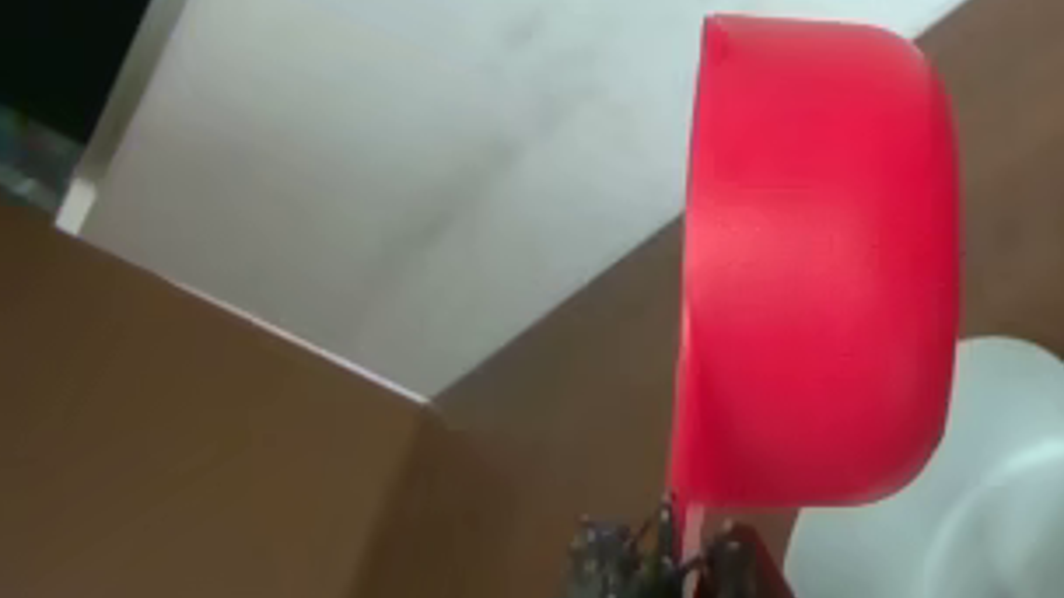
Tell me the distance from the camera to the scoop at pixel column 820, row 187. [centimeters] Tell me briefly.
Around 9.5 centimeters.
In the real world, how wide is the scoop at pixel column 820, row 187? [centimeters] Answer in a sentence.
It's about 2.3 centimeters across.
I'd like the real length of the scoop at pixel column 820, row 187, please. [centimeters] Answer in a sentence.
It measures roughly 4.4 centimeters.
